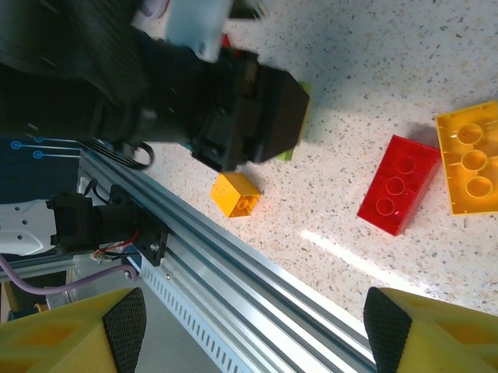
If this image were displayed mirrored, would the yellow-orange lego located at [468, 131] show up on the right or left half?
left
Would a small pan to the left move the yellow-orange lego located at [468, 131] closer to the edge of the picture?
yes
